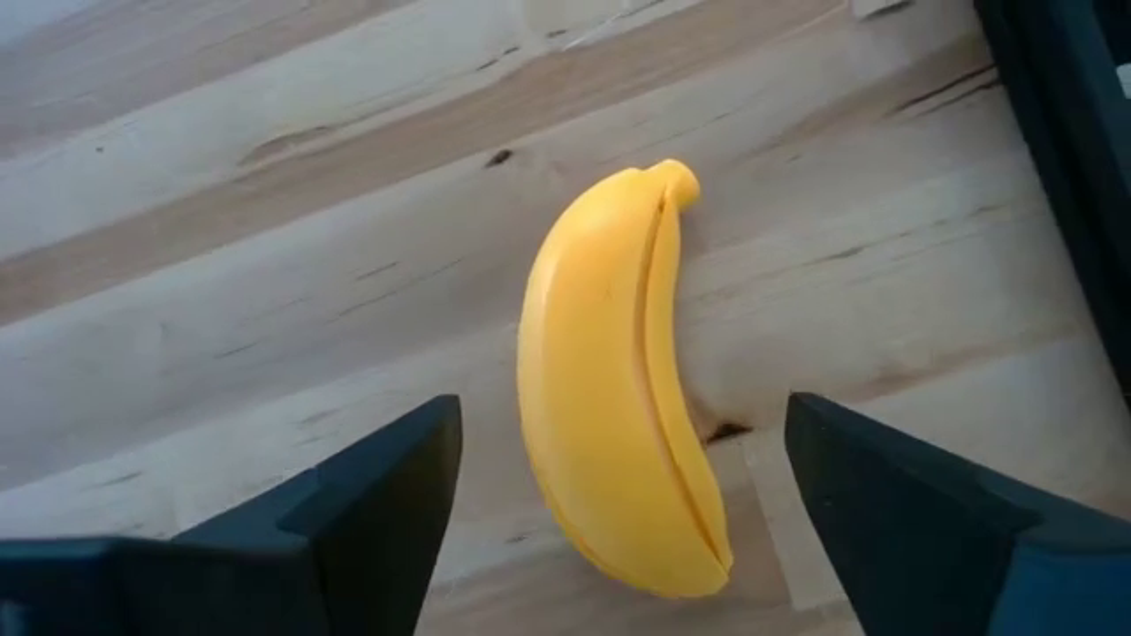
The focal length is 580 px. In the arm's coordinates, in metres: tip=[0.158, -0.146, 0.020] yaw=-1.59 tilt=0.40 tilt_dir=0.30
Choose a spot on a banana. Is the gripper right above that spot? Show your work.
Banana: pixel (622, 447)
Going straight down, the gripper lands at: (630, 408)
Error right in the image ~ -0.001 m
Error up in the image ~ -0.009 m
Image right, in the arm's axes = (cos(yaw), sin(yaw)) = (cos(-1.59), sin(-1.59)) = (-0.019, -1.000)
Image up, in the arm's axes = (-sin(yaw), cos(yaw)) = (1.000, -0.019)
Move = error right * image right + error up * image up = -0.001 * (-0.019, -1.000) + (-0.009) * (1.000, -0.019) = (-0.009, 0.001) m
Goal = tip + move = (0.158, -0.146) + (-0.009, 0.001) = (0.149, -0.145) m
Distance to move = sqrt((-0.009)**2 + 0.001**2) = 0.009 m
Lined up (within 0.02 m)? 0.009 < 0.02, so yes
